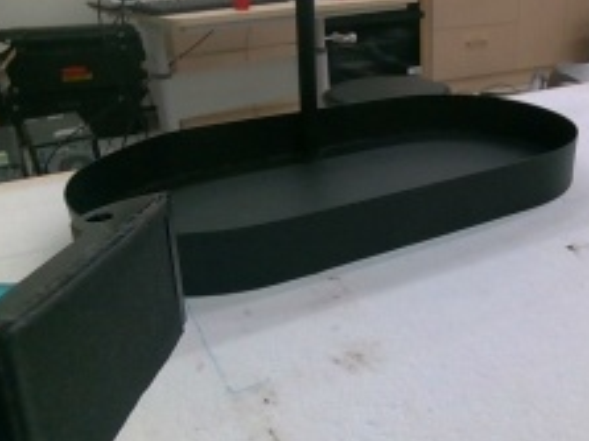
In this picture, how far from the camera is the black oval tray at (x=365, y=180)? Its depth is about 14.1 inches.
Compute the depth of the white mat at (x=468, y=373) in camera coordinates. Its depth is about 7.5 inches.
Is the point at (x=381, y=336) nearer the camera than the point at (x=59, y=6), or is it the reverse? The point at (x=381, y=336) is in front.
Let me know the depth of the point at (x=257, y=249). Depth: 9.7 inches.
